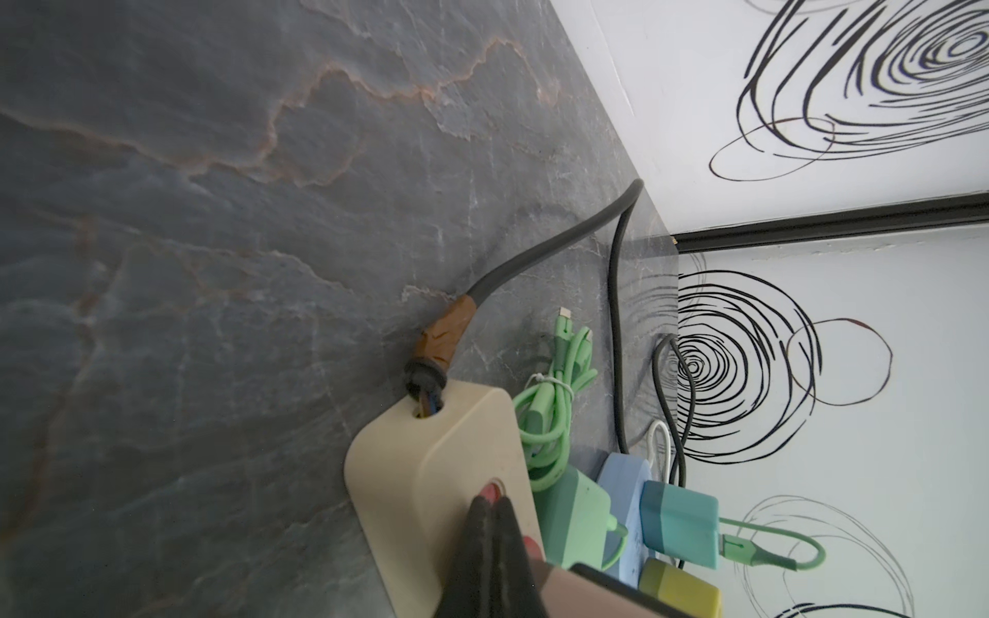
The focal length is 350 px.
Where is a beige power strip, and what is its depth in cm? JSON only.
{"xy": [420, 466], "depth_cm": 8.3}
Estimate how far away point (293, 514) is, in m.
0.085
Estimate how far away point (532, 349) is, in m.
0.184
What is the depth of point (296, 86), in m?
0.087
